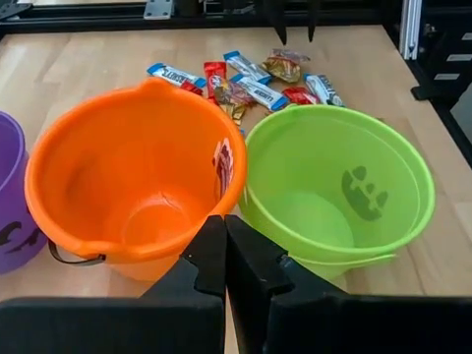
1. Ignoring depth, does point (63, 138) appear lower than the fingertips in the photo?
no
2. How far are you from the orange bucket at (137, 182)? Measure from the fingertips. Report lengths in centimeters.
~25.8 centimeters
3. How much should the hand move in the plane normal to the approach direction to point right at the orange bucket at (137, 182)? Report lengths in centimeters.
7.3 centimeters left, then 6.9 centimeters down
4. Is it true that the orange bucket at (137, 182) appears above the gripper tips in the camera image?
yes
